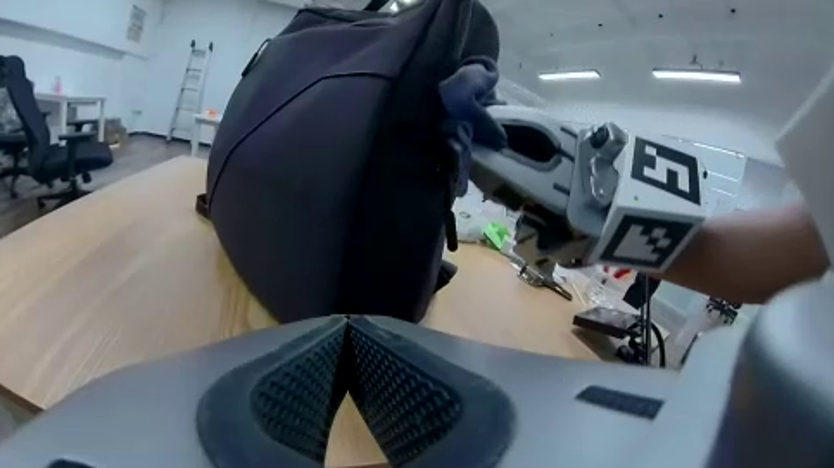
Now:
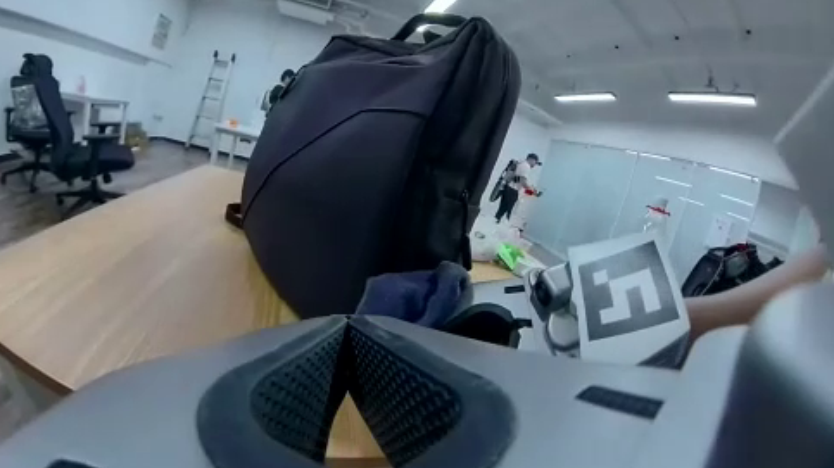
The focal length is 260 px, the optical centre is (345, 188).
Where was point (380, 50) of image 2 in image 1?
[349, 20]
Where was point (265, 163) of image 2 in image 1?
[224, 144]
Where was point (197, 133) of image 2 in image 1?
[178, 126]
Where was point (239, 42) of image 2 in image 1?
[216, 30]
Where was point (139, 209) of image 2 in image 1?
[104, 206]
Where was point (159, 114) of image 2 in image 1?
[138, 109]
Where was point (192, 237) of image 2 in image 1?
[158, 231]
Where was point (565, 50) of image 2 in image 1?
[548, 29]
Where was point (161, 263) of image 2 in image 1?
[125, 261]
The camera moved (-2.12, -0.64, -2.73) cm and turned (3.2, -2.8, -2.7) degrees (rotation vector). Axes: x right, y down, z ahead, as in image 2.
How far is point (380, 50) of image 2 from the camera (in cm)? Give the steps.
Match in image 1: (349, 20)
Lens distortion: too large to triangulate
Depth by eye ~ 33.1 cm
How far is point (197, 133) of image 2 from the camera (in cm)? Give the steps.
Match in image 1: (178, 126)
Lens distortion: too large to triangulate
Depth by eye ~ 449.3 cm
